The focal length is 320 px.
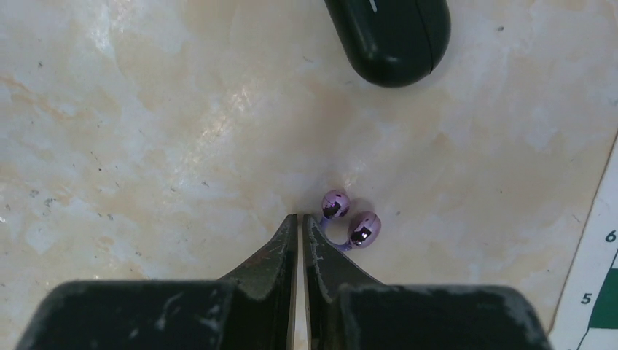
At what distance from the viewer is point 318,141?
0.14m

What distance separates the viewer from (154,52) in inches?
5.12

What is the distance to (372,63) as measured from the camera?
4.62 inches

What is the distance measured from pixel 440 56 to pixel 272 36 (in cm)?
6.6

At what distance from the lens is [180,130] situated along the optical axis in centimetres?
13.9

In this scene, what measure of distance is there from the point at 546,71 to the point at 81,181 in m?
0.21

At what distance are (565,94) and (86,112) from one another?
0.697 ft

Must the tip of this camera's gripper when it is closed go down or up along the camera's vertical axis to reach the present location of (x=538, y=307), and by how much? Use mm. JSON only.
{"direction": "down", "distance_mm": 51}

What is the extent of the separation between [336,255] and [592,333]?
184mm

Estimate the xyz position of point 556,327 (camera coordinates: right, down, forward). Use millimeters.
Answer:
(138, 84, 174)

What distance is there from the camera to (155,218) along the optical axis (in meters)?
0.15

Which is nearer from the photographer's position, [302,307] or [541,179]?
[302,307]

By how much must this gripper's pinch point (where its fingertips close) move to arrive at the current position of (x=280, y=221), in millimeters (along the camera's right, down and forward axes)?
(-10, 1, 3)

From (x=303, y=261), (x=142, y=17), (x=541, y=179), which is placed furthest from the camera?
(x=541, y=179)

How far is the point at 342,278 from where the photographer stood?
0.08 meters

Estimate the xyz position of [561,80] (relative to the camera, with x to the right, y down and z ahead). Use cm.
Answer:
(11.2, -4.3, 13.8)

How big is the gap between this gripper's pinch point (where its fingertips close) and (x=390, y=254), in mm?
50

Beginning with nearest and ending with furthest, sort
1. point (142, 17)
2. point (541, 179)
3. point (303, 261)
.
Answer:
point (303, 261) → point (142, 17) → point (541, 179)

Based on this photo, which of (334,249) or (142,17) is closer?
(334,249)

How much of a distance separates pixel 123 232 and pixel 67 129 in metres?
0.05

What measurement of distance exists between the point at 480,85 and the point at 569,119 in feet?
0.15

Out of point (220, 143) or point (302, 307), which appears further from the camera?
point (220, 143)

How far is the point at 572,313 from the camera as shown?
172 millimetres

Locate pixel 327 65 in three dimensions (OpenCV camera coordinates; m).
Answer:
(0.008, -0.047, 0.134)

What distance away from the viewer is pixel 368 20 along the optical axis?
110 mm

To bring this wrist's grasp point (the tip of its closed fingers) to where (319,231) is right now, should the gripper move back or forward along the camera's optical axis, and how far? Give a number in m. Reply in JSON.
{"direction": "back", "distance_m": 0.032}

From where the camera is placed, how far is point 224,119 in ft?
0.45
